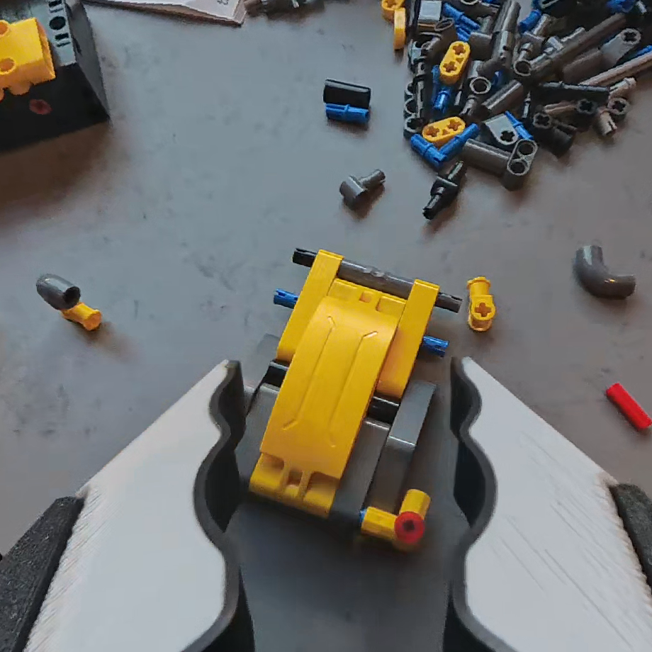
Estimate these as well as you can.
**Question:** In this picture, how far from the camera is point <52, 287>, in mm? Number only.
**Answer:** 181

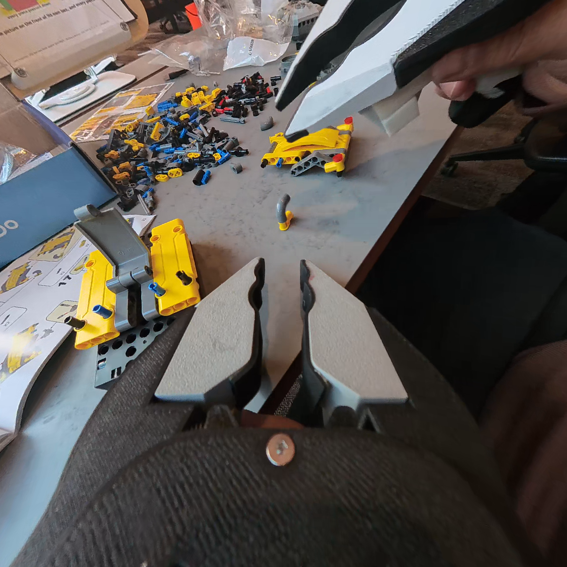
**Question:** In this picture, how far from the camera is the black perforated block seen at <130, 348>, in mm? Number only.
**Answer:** 133

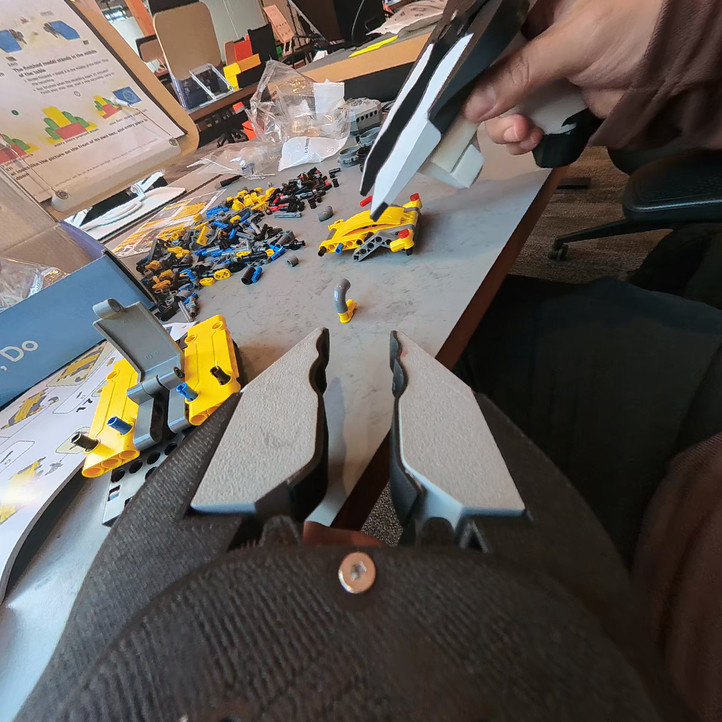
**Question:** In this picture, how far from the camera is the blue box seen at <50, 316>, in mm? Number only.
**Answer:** 234

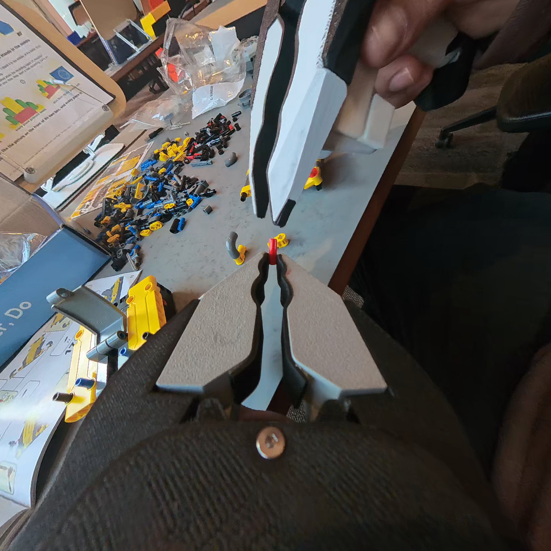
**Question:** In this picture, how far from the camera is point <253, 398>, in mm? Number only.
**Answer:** 134

